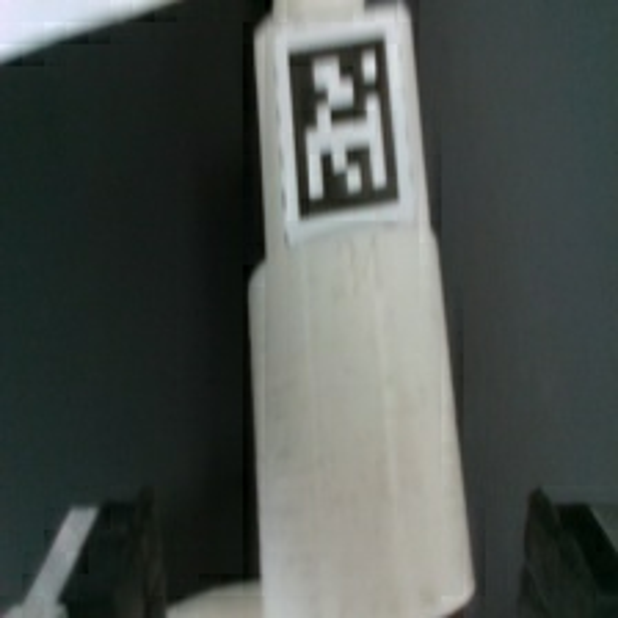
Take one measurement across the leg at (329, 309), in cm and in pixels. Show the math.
Real span ≈ 3.7 cm
Edges: (248, 313), (441, 305)
Span in the image = √((441 − 248)² + (313 − 305)²) = 193 px
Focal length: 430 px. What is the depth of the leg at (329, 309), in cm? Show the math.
Distance = focal length × real span / span in the image = 430 × 3.7 / 193 = 8.2 cm
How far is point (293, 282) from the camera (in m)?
0.078
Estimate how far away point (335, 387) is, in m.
0.075
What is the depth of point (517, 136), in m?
0.125
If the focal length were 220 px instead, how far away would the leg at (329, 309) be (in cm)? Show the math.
Distance = focal length × real span / span in the image = 220 × 3.7 / 193 = 4.2 cm
